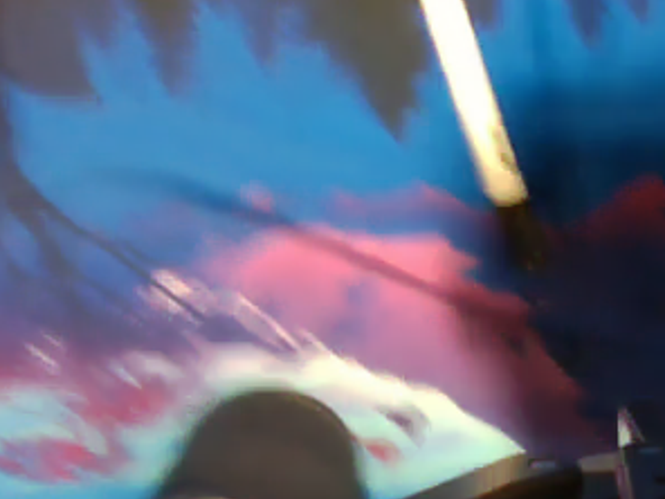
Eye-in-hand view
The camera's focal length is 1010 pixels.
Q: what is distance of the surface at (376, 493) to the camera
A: Around 464 millimetres
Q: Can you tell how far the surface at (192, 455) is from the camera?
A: Around 414 millimetres
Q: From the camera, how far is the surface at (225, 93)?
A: Around 419 millimetres
